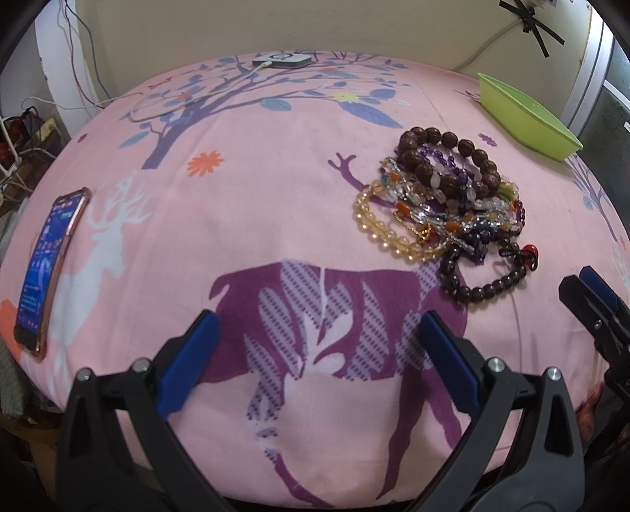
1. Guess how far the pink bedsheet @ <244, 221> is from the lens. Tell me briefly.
Approximately 5.6 inches.
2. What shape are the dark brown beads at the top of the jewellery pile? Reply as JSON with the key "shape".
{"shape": "round"}
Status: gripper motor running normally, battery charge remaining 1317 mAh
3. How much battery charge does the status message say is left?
The status message says 1317 mAh of charge remains.
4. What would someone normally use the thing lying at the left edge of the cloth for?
Calls, messages and apps
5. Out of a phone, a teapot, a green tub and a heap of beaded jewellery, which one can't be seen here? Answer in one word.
Teapot
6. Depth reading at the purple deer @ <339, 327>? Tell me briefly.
4.4 inches, roughly.
